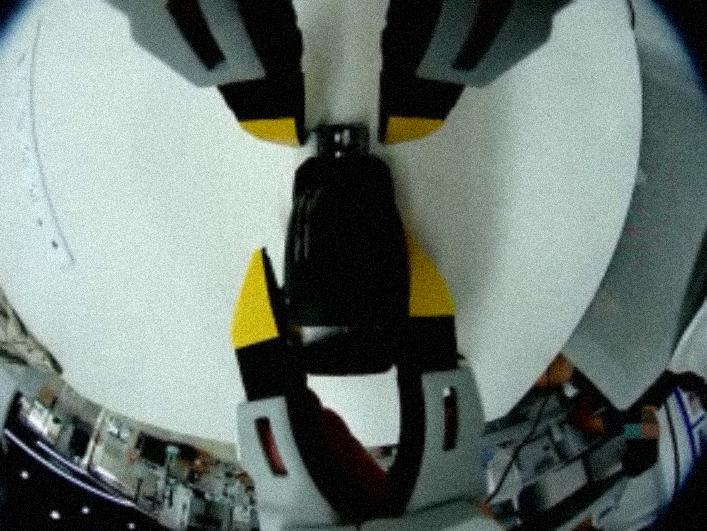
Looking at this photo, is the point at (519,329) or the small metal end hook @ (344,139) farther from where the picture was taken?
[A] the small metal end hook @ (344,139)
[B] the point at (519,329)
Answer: [B] the point at (519,329)
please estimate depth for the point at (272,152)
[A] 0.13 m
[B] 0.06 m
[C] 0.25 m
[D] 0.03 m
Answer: [A] 0.13 m
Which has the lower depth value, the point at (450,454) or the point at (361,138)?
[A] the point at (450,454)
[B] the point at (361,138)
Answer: [A] the point at (450,454)
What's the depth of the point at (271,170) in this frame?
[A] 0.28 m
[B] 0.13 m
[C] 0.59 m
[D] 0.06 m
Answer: [B] 0.13 m
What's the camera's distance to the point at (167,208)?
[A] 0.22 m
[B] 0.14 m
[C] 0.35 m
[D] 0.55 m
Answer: [B] 0.14 m
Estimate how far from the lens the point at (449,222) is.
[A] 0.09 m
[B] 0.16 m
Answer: [B] 0.16 m
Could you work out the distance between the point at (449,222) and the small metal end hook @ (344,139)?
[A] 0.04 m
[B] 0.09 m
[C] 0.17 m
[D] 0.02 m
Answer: [B] 0.09 m
